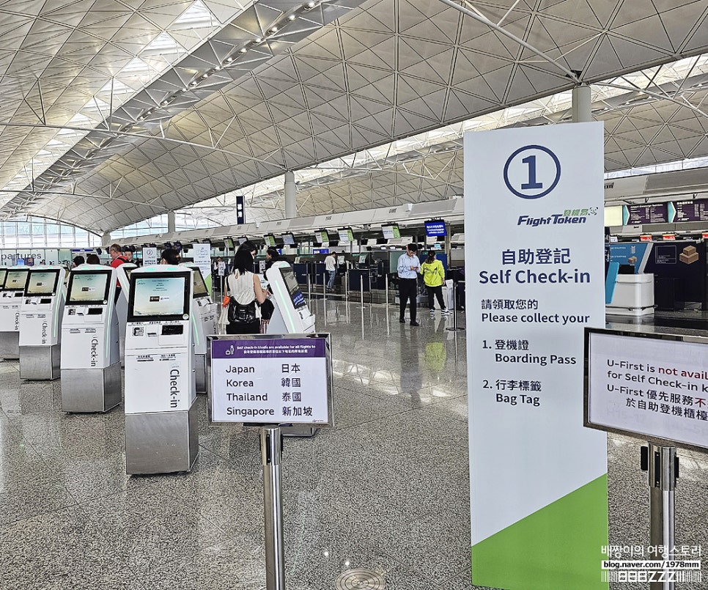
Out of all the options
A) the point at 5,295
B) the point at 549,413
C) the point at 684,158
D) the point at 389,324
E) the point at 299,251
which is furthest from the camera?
the point at 684,158

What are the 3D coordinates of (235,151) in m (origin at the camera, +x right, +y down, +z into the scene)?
(-7.08, -8.59, 32.53)

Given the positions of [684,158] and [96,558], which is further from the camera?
[684,158]

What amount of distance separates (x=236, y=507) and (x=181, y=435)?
0.95 meters

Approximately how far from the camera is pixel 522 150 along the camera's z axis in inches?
105

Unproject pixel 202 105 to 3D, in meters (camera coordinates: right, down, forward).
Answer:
(-7.80, -9.74, 28.03)

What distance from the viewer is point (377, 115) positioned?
23.8 metres

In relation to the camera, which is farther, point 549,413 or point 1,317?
point 1,317

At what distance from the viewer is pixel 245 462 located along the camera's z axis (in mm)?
4660

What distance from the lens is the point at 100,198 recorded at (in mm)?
54875

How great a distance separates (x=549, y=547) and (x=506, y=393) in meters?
0.78

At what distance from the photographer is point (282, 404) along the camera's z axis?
2393 millimetres

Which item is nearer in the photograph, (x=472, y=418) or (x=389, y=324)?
(x=472, y=418)

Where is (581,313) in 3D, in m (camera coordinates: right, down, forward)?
(1.09, 0.09, 2.61)

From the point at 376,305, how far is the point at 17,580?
51.5ft

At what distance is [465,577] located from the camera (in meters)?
2.86

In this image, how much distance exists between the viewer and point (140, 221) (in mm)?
59562

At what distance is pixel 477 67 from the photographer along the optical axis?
740 inches

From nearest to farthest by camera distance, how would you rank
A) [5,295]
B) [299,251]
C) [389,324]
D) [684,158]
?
[5,295]
[389,324]
[299,251]
[684,158]

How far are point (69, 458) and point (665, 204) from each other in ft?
46.9

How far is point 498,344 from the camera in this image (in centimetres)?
273

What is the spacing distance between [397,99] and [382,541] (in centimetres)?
2115

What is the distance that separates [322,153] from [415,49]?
1023 cm
